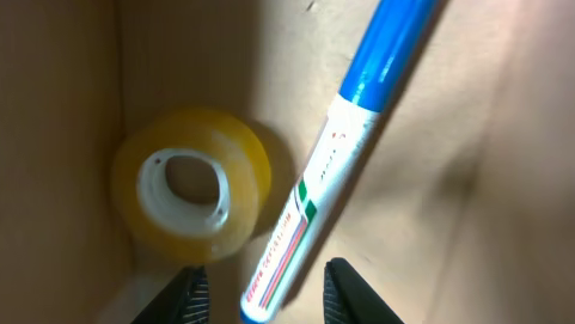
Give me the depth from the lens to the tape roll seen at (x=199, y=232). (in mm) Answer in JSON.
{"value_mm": 152}

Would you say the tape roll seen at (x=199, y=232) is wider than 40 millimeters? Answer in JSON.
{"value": true}

